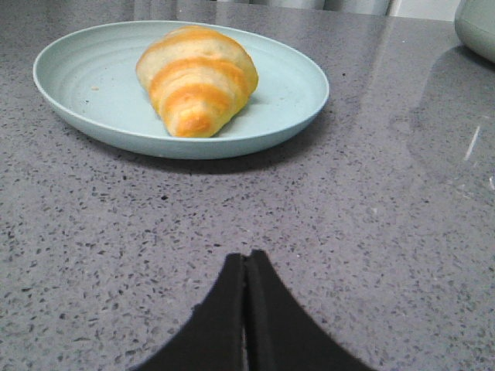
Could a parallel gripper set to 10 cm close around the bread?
Yes.
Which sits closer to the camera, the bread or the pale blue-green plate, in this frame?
The bread.
